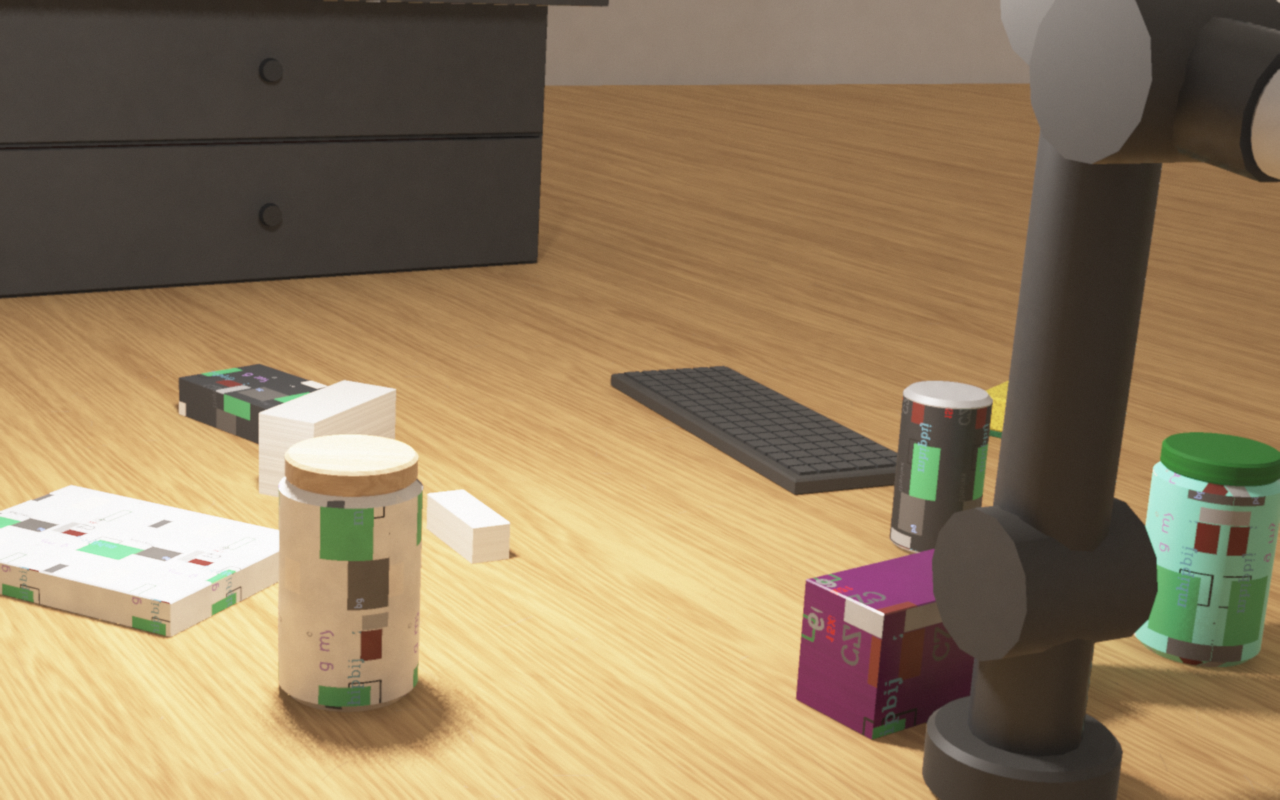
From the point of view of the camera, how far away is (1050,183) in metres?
0.891

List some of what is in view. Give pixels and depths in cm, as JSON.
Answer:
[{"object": "keyboard", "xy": [762, 429], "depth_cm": 161.0}, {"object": "box", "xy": [879, 648], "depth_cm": 103.1}]

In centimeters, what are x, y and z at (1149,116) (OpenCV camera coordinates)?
(21.5, -12.0, 76.9)

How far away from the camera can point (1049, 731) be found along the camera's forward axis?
95.4cm

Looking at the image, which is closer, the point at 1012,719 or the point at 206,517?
the point at 1012,719

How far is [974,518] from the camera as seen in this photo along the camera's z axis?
3.091 feet

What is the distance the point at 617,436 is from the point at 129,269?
747mm

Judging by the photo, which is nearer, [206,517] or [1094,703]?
[1094,703]

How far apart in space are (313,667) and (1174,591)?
548mm

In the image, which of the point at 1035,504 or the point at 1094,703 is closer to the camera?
the point at 1035,504

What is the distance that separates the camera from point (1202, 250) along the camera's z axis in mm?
2794

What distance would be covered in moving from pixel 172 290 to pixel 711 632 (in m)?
1.127

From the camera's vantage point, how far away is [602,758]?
3.296 ft

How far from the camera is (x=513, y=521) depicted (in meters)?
1.384

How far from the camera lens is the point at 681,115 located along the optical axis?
427.3cm

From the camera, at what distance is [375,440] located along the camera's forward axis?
106.6cm

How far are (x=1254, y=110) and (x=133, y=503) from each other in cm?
85.1

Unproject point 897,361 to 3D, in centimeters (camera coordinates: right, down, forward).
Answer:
(27.8, -4.2, 196.5)
